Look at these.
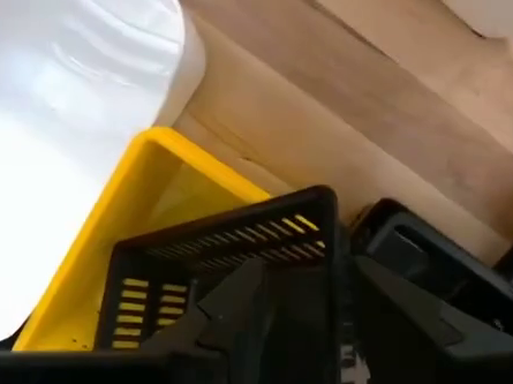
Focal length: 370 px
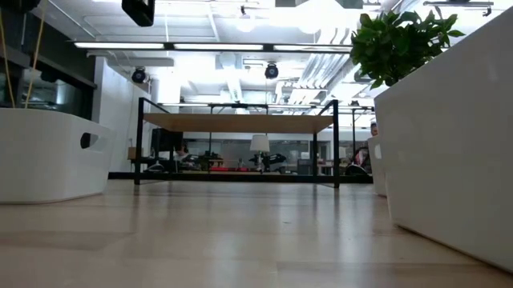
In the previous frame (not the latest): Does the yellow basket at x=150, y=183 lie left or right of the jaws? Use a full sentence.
Relative to the gripper, the yellow basket at x=150, y=183 is on the left.
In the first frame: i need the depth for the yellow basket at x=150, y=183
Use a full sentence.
The range from the camera to the yellow basket at x=150, y=183 is 210 millimeters.
